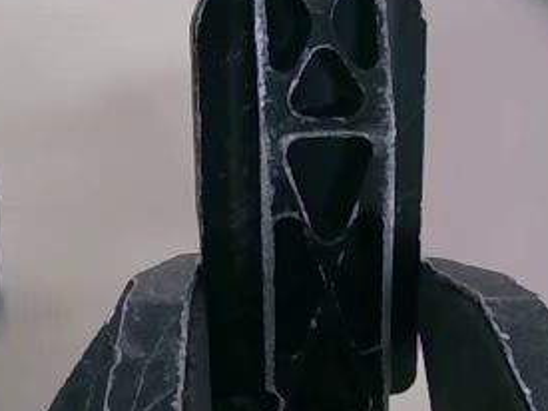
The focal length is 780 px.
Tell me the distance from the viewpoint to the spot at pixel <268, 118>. 8.5 centimetres
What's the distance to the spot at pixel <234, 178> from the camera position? 8.6 centimetres
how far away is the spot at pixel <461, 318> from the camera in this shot 8.0 centimetres
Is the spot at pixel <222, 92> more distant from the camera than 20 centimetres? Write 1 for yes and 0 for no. 0
